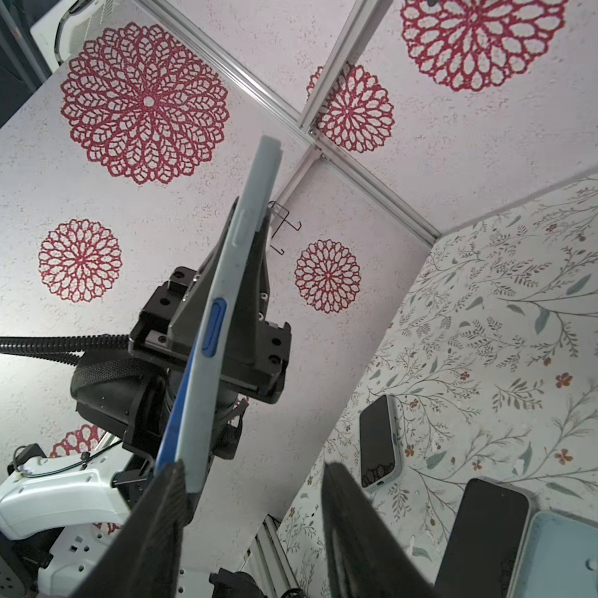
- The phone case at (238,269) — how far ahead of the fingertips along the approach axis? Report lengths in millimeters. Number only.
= 63
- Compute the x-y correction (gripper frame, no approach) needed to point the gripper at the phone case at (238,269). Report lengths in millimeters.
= 5 left, 34 up
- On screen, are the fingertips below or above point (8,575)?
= above
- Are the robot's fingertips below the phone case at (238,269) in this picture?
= yes
